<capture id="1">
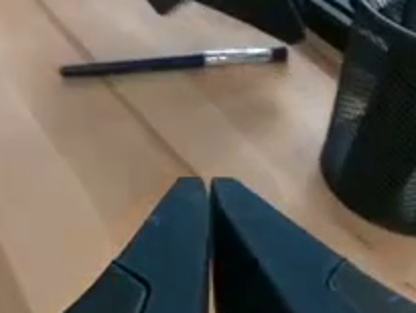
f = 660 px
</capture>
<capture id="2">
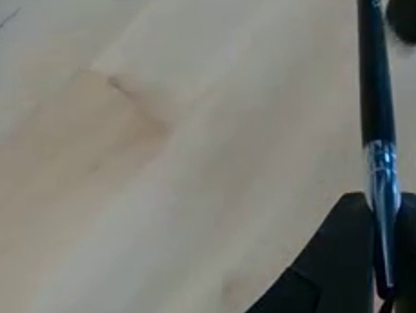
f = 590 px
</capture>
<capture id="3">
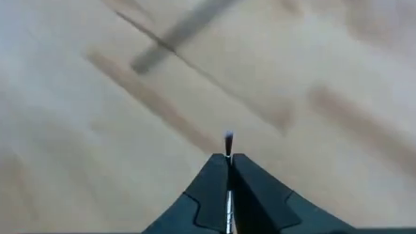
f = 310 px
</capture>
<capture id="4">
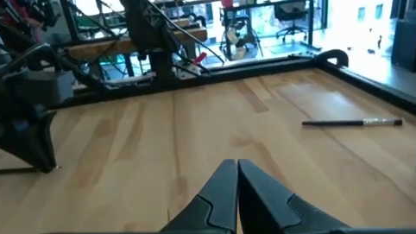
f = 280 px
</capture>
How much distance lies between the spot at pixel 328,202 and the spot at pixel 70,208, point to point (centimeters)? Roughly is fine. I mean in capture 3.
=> Around 17cm, point to point.
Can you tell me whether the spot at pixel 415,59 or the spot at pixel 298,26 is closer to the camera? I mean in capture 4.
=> The spot at pixel 415,59, by the look of it.
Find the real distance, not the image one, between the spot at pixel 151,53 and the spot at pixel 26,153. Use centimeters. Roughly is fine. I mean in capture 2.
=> Around 6cm.
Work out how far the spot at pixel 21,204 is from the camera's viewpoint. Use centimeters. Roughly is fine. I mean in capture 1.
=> Its depth is about 30cm.
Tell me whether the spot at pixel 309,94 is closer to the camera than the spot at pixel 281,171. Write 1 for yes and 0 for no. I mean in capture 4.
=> 0
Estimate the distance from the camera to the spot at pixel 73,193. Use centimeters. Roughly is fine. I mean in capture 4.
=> It's about 34cm away.
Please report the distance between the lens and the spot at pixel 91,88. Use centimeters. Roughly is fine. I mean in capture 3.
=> I'd estimate 23cm.
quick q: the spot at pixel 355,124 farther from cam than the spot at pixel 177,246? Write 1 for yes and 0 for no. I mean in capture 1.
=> 1
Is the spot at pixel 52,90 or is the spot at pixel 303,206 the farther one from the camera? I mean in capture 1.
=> the spot at pixel 52,90
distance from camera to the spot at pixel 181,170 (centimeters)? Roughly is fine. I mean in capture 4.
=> About 35cm from the camera.
